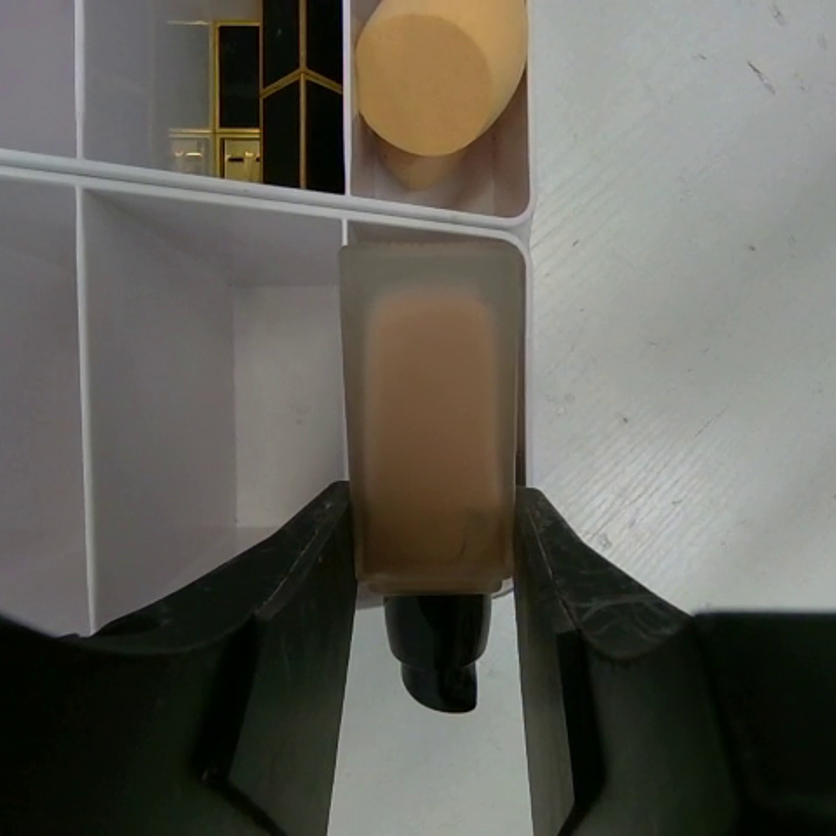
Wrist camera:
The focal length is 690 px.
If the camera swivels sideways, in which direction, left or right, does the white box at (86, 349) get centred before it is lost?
left
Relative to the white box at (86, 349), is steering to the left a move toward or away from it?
toward
